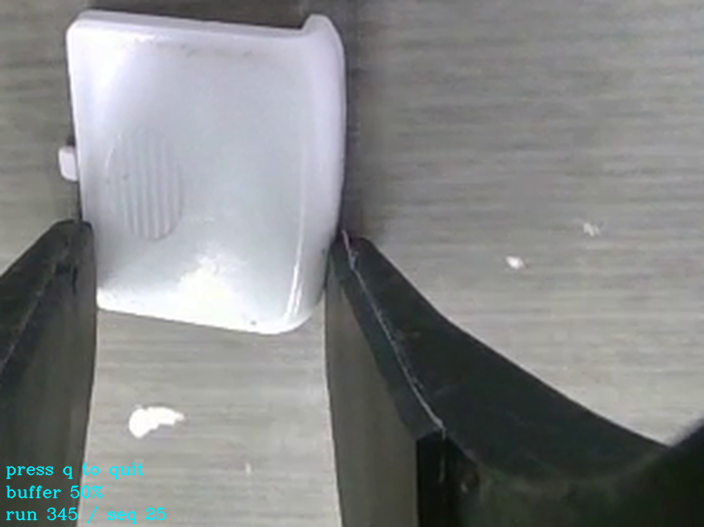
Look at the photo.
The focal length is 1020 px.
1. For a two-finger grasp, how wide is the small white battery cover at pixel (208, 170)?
My estimate is 40 mm.
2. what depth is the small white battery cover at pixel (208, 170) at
Looks like 137 mm.
